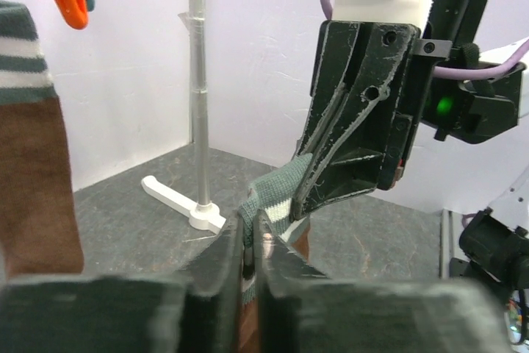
Right or left: which way to slide the gripper toward the sock @ (2, 152)?
Relative to the gripper, the sock @ (2, 152) is on the left.

How much left-right adjustment before the fingers are lined up with the orange clip @ (78, 14) in inches?
The side offset from the fingertips to the orange clip @ (78, 14) works out to 5 inches to the left.

How far must I push the gripper forward so the fingertips line up with the sock @ (2, 152) in inches?
Measured along the approach axis, the fingertips are short of the sock @ (2, 152) by 2 inches.

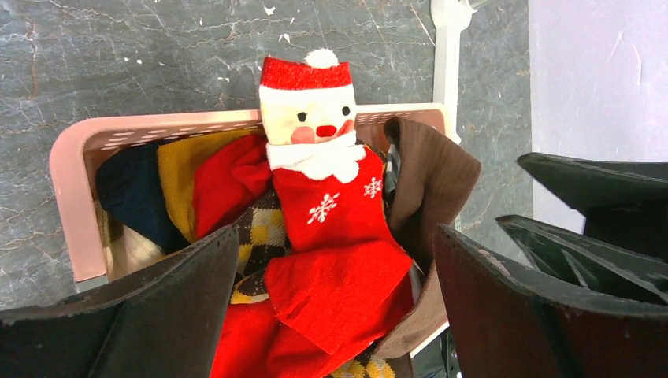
Right or left: which way to slide the gripper toward the pink basket @ (96, 137)?
Relative to the gripper, the pink basket @ (96, 137) is on the left.

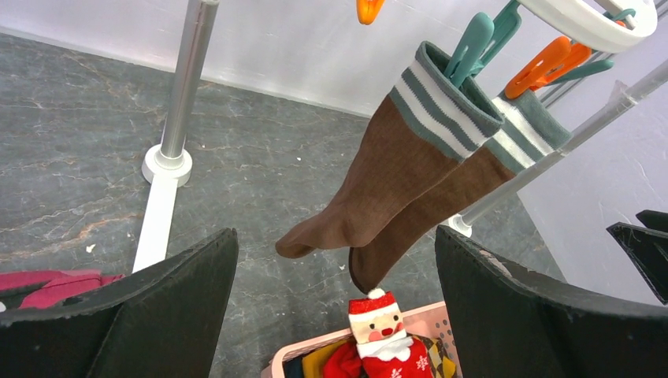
Right or left: which way to slide the gripper toward the sock @ (432, 124)?
Relative to the gripper, the sock @ (432, 124) is on the right.

